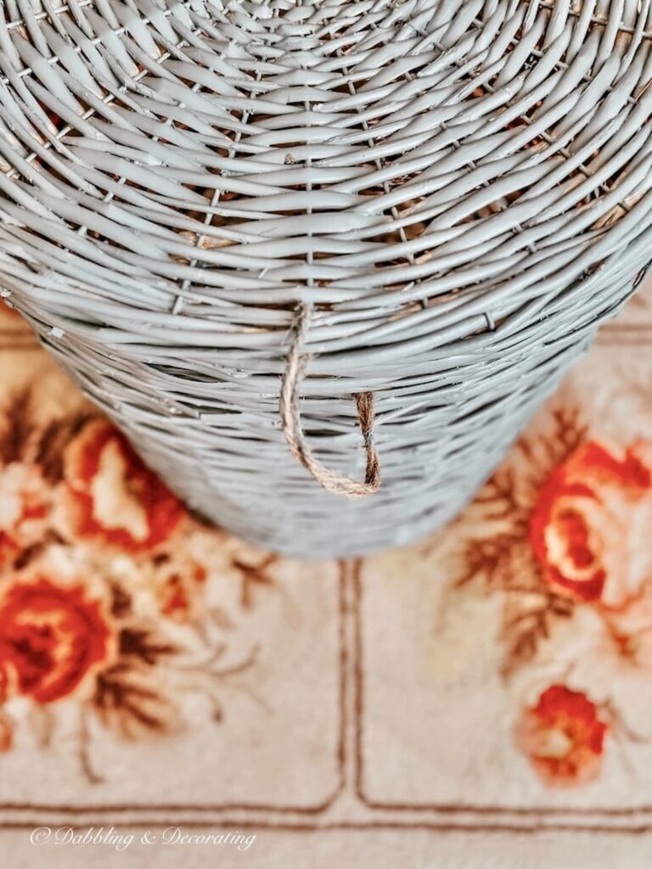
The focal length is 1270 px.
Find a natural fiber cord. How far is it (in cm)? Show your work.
Location: (297, 432)
Endpoints: (300, 306), (356, 496)
Size in pixels = √((356 - 300)² + (496 - 306)²) = 198 px
Actual size ≈ 9.0 cm
Depth = focal length × actual size / size in pixels = 1270 × 9.0 / 198 = 57.7 cm
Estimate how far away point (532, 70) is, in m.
0.599
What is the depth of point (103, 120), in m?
0.591
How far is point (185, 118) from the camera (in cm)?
58.5
